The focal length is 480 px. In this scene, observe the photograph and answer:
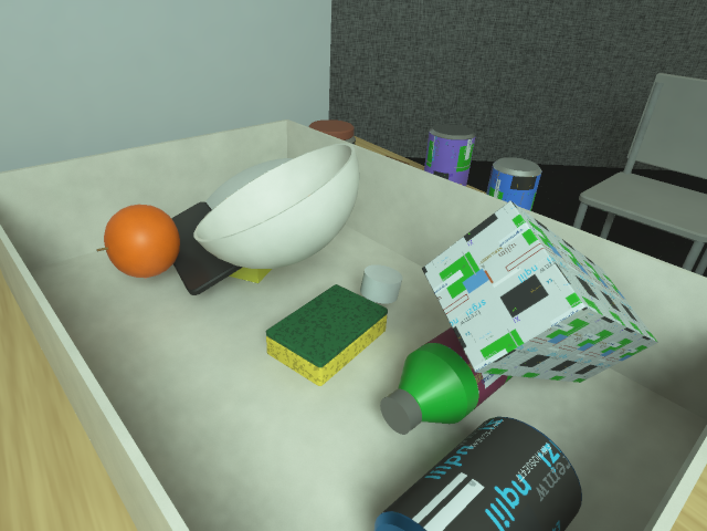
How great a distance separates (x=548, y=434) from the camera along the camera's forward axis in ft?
1.284

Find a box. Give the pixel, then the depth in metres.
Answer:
[533,302], 0.261 metres

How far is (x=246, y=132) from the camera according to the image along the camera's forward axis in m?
0.670

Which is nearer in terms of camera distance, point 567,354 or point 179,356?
point 567,354

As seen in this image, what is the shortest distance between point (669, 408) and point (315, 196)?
0.352m

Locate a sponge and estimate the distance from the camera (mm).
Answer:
(326, 333), 437 mm

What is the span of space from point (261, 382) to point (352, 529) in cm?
15.0

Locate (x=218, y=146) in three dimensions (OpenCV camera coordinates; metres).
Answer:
(-0.184, -0.161, 0.648)

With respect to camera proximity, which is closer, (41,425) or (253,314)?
(41,425)

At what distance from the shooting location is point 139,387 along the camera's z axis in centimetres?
40.7

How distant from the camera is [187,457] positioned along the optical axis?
35.2 centimetres

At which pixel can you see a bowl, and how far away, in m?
(292,225), 0.380 m

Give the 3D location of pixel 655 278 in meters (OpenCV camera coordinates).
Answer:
(0.249, 0.010, 0.406)

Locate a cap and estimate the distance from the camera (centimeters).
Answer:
[381, 283], 47.6 centimeters

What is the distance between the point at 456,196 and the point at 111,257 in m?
0.363

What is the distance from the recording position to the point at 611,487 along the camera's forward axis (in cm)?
35.4

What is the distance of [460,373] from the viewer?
1.187 ft

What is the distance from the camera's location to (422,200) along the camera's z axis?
565 millimetres

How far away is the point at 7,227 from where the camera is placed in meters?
0.513

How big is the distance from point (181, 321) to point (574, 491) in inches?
14.61

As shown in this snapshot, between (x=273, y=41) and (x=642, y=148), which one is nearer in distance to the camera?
(x=273, y=41)
